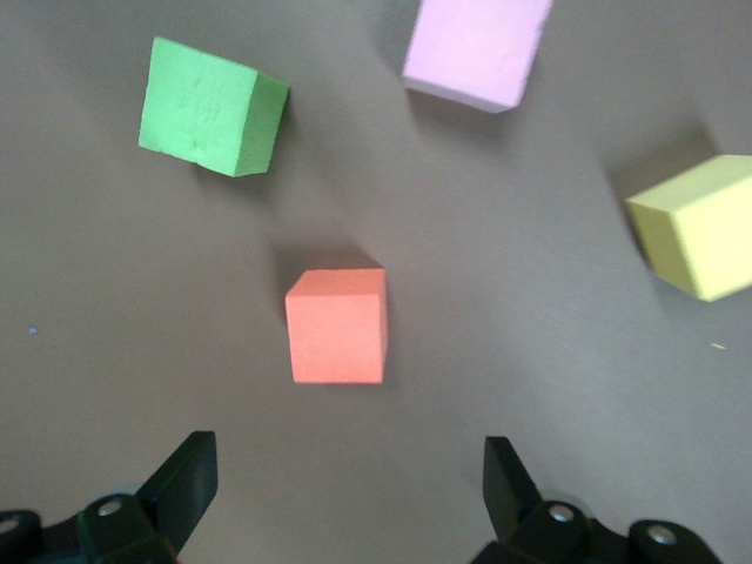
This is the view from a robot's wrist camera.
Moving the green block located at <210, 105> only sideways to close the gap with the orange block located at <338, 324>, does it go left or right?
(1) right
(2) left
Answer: (1)
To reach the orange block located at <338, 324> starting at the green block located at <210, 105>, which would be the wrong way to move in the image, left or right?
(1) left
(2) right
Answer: (1)
